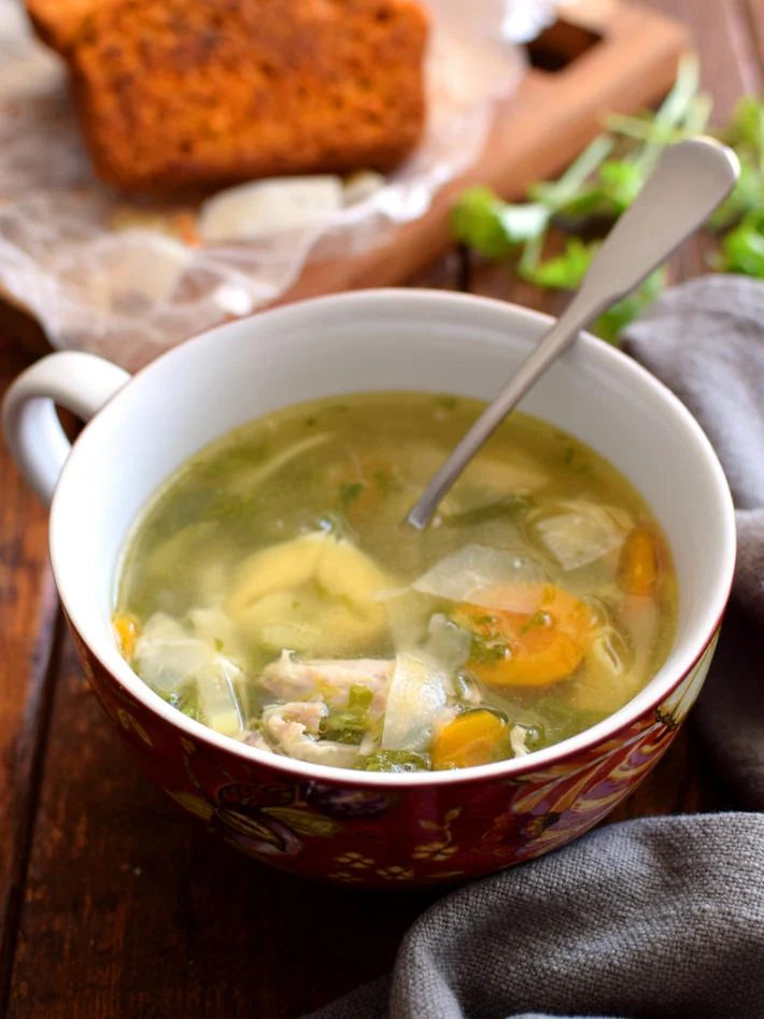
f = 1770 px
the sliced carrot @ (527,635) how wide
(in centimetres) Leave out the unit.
2.3

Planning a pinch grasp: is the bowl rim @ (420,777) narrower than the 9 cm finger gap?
Nope

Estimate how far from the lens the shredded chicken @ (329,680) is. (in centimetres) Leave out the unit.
34.1

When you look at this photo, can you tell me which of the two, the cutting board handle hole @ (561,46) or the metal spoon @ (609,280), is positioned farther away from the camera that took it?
cutting board handle hole

